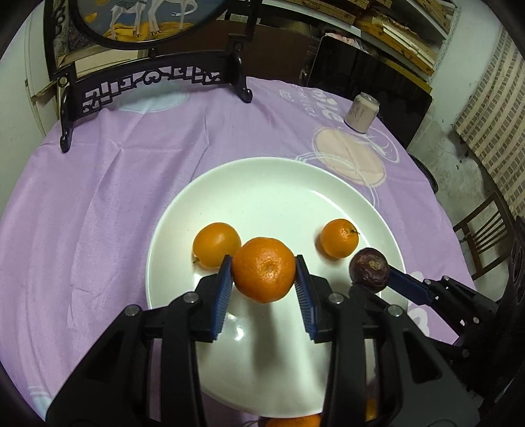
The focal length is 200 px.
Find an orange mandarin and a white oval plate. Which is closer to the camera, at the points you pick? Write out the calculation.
Orange mandarin: at (264, 269), depth: about 10.4 cm
White oval plate: at (278, 183), depth: about 23.3 cm
Comparison: 10.4 < 23.3
Closer to the camera: orange mandarin
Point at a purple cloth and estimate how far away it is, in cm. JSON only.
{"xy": [98, 196], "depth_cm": 17.6}
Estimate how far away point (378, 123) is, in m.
0.502
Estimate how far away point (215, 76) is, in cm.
37.0
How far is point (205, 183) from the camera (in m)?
0.190
